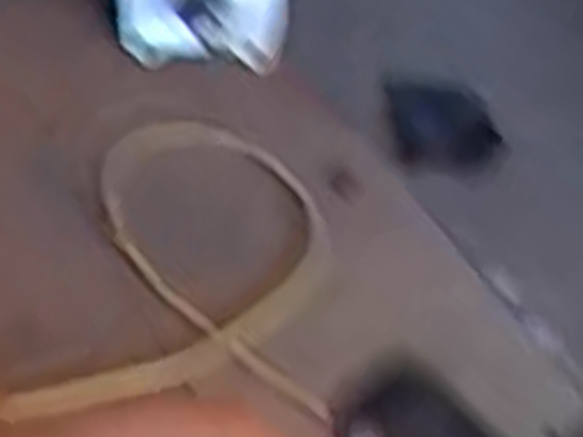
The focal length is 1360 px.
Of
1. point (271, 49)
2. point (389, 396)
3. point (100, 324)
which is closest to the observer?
point (389, 396)

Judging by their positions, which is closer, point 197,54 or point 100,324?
point 100,324

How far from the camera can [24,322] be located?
966 millimetres

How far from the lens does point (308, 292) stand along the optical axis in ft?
3.34

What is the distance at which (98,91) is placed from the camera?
111.4cm

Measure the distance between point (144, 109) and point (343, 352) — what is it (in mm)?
253

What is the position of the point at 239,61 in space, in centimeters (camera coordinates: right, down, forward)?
(-4.3, -13.1, 113.7)

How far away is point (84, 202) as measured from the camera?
1016mm

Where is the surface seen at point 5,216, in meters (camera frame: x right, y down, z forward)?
(-0.221, -0.002, 1.046)

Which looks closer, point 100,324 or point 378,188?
point 100,324

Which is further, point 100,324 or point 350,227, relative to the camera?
point 350,227

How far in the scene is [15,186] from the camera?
3.482ft

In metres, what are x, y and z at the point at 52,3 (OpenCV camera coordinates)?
(-0.214, -0.193, 1.208)

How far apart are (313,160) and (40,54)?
0.27 metres

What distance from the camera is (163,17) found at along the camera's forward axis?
112.6 centimetres

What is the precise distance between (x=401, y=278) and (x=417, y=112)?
27.1cm

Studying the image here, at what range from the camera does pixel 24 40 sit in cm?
118.2

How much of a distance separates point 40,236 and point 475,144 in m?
0.39

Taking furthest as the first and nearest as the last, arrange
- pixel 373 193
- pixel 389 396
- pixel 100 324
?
pixel 373 193 > pixel 100 324 > pixel 389 396

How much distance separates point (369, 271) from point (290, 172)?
95 mm

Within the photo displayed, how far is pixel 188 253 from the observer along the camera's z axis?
0.98m

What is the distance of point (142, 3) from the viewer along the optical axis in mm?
1137

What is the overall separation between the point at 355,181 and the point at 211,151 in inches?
4.34
